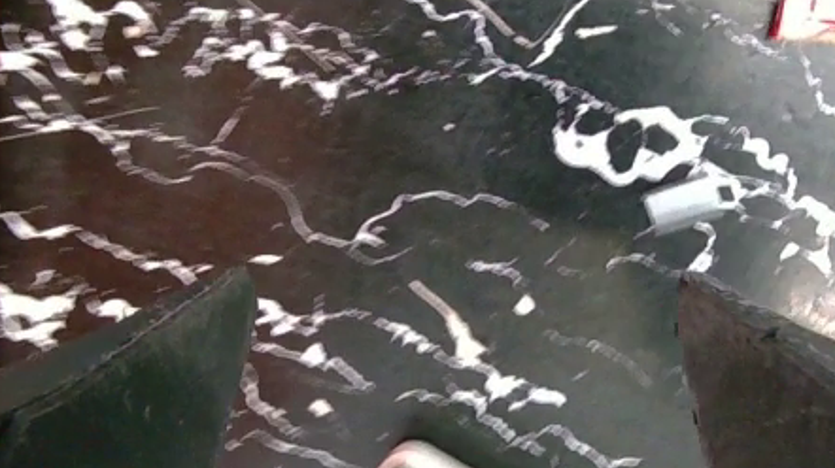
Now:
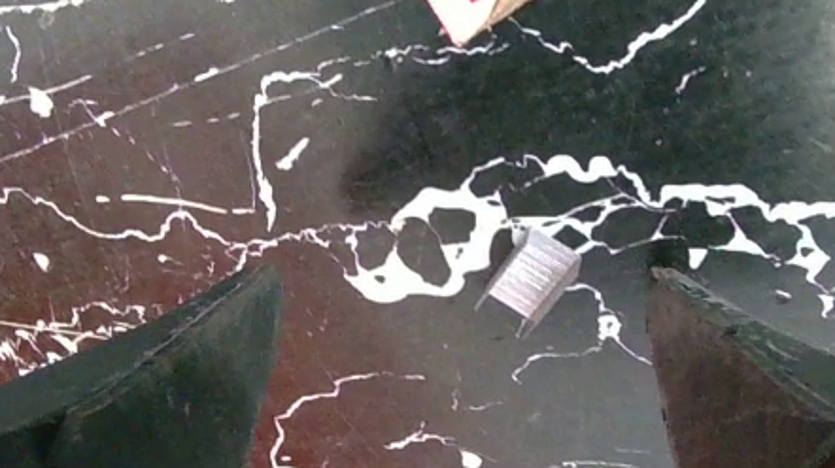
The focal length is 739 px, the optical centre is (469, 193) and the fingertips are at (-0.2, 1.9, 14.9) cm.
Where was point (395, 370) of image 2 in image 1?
[530, 211]
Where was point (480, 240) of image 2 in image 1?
[668, 160]
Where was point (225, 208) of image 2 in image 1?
[513, 31]
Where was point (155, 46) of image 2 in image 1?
out of view
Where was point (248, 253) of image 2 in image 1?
[498, 71]
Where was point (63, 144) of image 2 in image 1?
out of view
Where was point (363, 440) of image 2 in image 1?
[455, 249]
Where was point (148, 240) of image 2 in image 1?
[429, 16]
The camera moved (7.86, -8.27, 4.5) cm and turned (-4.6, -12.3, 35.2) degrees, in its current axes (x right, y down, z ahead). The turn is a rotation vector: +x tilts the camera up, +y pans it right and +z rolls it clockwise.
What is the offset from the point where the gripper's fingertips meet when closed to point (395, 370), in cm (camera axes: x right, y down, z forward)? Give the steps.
Same point in image 1: (530, 211)
Lens distortion: small
Without the rotation = (530, 211) rotated by (4.6, 12.3, -35.2) degrees = (667, 66)
Shift in y = 66 - 370 = -304 px
Pixels from centre = 66 - 193 = -127 px
Depth = (focal length * move down - pixels from centre * move ahead) / shift = (739 * (-8.27) - (-127) * 4.5) / (-304) = (-6111.53 - (-571.5)) / (-304) = -5540.03 / (-304) = 18.2 cm
Right of the camera = (x - centre x) * depth / focal length = (395 - 469) * 18.2 / 739 = -1.8 cm
Down from the camera = (y - centre y) * depth / focal length = (370 - 193) * 18.2 / 739 = 4.4 cm
From the fingertips = (right, down, depth) - fingertips = (-1.8, 4.4, 18.2) - (-0.2, 1.9, 14.9) = (-1.6, 2.5, 3.3) cm
If I closed now, would that point be between the fingertips? no
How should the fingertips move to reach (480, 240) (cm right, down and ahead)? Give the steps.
Same point in image 1: (668, 160)
Lens distortion: small
Without the rotation = (668, 160) rotated by (4.6, 12.3, -35.2) degrees = (763, -71)
Shift in y = -71 - 240 = -311 px
Pixels from centre = -71 - 193 = -264 px
Depth = (focal length * move down - pixels from centre * move ahead) / shift = (739 * (-8.27) - (-264) * 4.5) / (-311) = (-6111.53 - (-1188)) / (-311) = -4923.53 / (-311) = 15.8 cm
Right of the camera = (x - centre x) * depth / focal length = (480 - 469) * 15.8 / 739 = 0.2 cm
Down from the camera = (y - centre y) * depth / focal length = (240 - 193) * 15.8 / 739 = 1.0 cm
From the fingertips = (right, down, depth) - fingertips = (0.2, 1.0, 15.8) - (-0.2, 1.9, 14.9) = (0.4, -0.9, 0.9) cm
If I closed now, would that point be between the fingertips? maybe
